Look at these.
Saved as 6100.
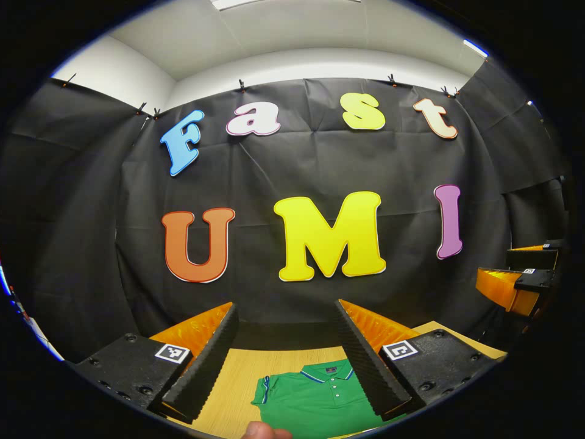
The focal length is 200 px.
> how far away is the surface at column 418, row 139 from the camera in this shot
Approx. 0.583 m
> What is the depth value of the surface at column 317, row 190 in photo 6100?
Approx. 0.611 m
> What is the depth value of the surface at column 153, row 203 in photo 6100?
Approx. 0.665 m
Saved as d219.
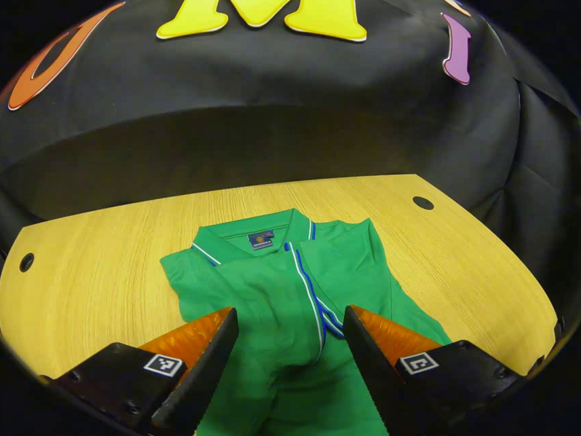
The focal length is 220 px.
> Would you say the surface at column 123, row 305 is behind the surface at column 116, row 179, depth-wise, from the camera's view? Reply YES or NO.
NO
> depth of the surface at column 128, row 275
Approx. 0.225 m
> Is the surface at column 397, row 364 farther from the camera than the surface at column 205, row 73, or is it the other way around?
The surface at column 205, row 73
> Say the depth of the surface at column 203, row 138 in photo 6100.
Approx. 0.735 m
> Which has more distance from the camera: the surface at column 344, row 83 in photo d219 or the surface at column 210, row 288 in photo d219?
The surface at column 344, row 83 in photo d219
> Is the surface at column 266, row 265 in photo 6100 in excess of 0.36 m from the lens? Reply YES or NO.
YES
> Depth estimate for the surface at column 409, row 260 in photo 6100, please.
Approx. 0.555 m
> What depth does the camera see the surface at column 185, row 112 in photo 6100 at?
Approx. 0.794 m
